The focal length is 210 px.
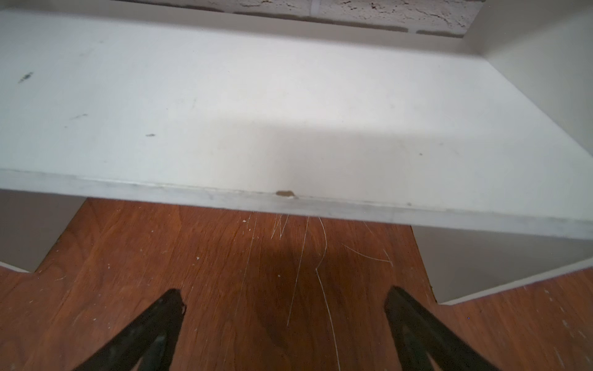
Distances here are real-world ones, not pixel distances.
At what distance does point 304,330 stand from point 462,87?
0.565ft

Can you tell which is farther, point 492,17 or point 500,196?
point 492,17

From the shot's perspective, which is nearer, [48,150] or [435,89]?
[48,150]

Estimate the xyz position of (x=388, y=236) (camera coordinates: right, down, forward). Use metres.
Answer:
(0.093, 0.047, 0.193)

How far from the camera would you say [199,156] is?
0.072 meters

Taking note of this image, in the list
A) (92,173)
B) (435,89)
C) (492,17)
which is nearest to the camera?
(92,173)

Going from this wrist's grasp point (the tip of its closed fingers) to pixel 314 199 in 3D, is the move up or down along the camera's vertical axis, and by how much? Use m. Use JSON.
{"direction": "up", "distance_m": 0.046}

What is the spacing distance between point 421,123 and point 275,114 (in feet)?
0.216

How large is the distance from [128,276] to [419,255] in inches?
9.41

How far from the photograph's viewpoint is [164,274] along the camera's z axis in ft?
0.521

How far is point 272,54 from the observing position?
4.71 inches

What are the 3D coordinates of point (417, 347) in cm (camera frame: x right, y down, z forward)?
(5.0, 5.9, 8.0)

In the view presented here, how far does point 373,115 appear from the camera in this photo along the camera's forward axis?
0.094 metres

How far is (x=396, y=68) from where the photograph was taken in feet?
0.402

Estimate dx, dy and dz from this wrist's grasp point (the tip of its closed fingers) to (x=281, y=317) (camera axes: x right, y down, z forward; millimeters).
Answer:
(-5, 40, 54)

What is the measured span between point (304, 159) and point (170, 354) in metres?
0.092

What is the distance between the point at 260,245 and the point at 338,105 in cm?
12.6

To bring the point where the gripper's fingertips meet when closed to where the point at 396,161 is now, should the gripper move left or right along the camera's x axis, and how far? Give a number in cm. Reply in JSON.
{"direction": "right", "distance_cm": 4.0}

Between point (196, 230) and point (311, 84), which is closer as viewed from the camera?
point (311, 84)

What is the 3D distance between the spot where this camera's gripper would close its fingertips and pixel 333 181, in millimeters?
59

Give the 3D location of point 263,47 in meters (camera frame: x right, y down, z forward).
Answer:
(-0.015, -0.075, 0.124)

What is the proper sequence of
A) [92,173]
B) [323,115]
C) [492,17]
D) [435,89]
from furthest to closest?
1. [492,17]
2. [435,89]
3. [323,115]
4. [92,173]

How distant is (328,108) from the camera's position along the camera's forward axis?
94 millimetres

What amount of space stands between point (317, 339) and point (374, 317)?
45mm

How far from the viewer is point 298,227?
0.190m

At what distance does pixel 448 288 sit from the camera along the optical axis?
0.156 m

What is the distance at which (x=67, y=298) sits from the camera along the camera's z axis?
14.5 cm
